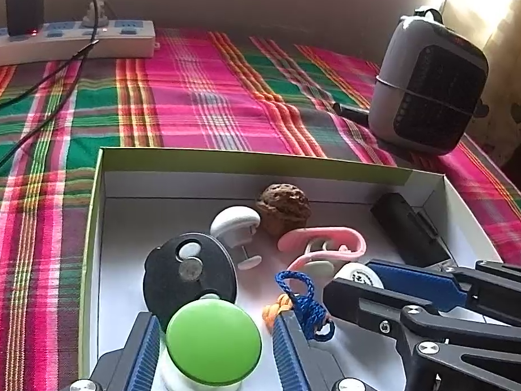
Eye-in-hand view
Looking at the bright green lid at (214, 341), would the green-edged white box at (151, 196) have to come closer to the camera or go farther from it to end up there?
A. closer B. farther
A.

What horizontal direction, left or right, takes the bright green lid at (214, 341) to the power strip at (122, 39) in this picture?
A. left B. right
A.

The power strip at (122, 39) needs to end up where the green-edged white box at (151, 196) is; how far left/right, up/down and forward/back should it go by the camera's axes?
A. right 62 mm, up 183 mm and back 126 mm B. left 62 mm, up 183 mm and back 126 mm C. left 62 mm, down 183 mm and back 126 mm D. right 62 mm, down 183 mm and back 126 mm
D.

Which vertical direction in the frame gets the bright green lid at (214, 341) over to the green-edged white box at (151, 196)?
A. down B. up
B.

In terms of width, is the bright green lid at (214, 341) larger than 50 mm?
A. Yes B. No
B.

